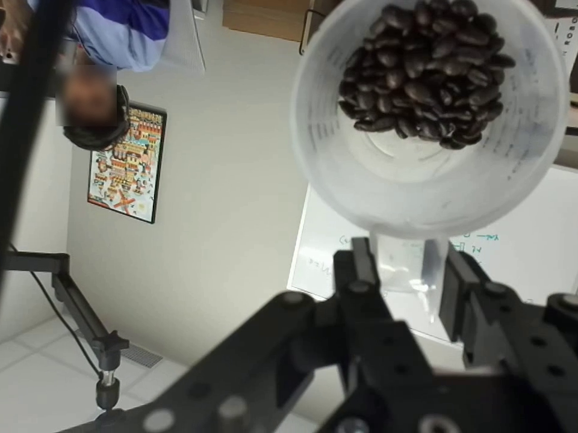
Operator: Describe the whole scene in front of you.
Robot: The view appears upside down, with your black gripper holding a clear plastic cup or scoop that has dark coffee beans in it. Behind it is a pale wall with a whiteboard and a colourful framed picture. A person in a blue and white top is at the upper left, and a black jointed arm or stand is at the lower left.
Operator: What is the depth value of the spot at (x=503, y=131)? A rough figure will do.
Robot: Approx. 15 centimeters
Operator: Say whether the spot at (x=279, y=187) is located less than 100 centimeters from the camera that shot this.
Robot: No
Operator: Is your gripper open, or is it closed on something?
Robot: It is closed on the handle of a clear plastic cup or scoop.
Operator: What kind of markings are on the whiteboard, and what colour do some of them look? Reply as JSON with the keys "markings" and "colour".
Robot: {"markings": "handwriting", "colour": "green"}
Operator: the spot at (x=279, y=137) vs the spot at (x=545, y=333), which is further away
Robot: The spot at (x=279, y=137)
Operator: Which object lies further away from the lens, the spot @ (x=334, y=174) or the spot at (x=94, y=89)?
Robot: The spot at (x=94, y=89)
